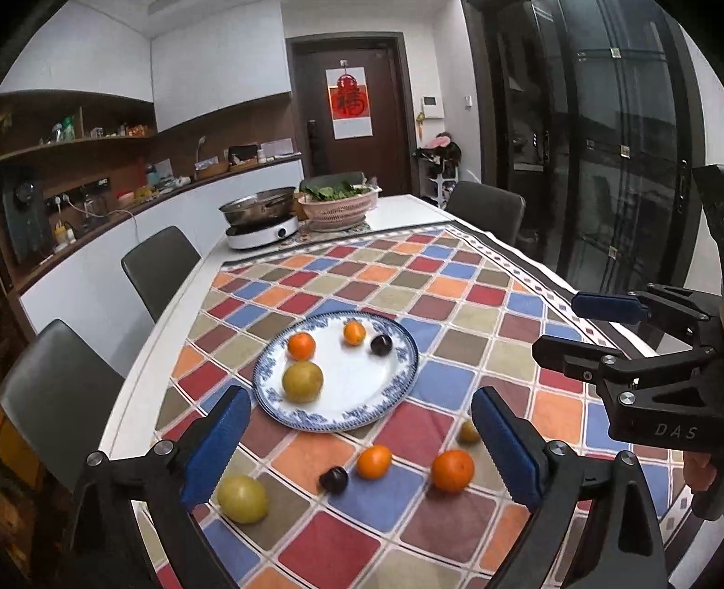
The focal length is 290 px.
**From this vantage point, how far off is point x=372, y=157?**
Approx. 232.9 centimeters.

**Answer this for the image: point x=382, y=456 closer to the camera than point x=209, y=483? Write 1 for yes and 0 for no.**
0

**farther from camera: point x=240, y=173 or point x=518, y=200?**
Point x=240, y=173.

